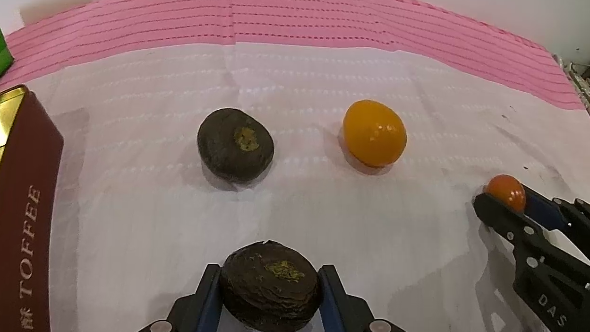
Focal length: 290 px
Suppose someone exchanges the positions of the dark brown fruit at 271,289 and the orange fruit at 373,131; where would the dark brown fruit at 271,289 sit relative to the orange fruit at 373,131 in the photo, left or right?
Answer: Right.
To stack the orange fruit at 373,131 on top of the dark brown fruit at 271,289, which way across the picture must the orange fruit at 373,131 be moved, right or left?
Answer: Left.
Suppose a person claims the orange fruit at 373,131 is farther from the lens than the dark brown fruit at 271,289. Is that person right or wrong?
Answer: Right.
